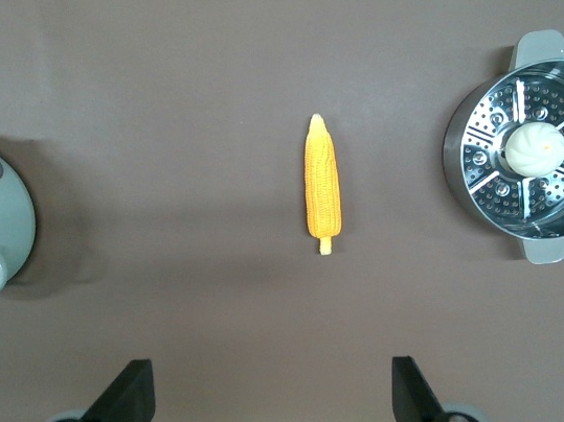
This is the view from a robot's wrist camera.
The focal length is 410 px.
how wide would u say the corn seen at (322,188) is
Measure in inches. 1.8 in
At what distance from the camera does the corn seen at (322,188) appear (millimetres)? 580 mm
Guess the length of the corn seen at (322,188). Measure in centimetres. 20.8 cm
